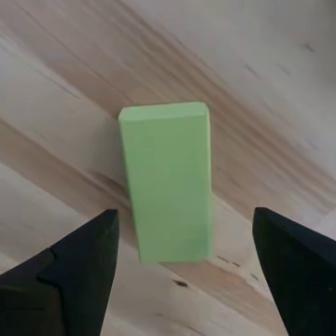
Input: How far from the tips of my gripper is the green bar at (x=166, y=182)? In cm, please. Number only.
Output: 1.6
